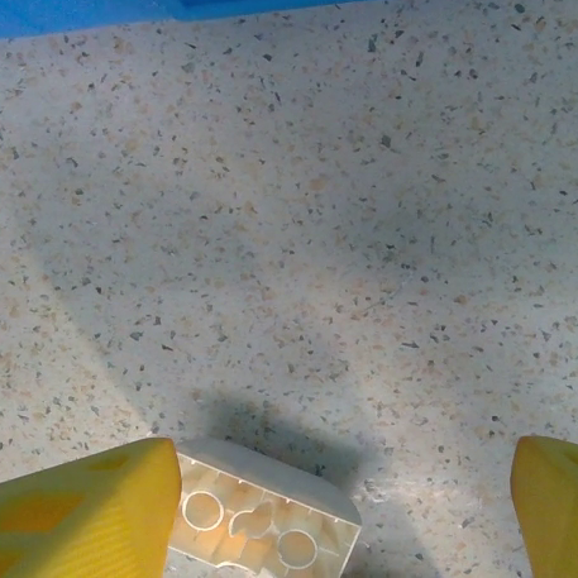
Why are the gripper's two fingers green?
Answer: The gripper's fingers aren't green; they are yellow.
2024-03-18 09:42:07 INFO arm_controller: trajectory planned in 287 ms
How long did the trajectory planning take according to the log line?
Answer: The trajectory planning took 287 ms.
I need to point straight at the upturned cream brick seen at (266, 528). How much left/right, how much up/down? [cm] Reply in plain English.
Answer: I'd say 2.4 cm to the left and 6.8 cm down.
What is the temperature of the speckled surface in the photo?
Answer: Can't tell from the photo.
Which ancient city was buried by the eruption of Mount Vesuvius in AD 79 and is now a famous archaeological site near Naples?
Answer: The city was Pompeii.
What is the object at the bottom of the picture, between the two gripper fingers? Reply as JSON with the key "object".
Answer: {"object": "upturned toy building brick"}
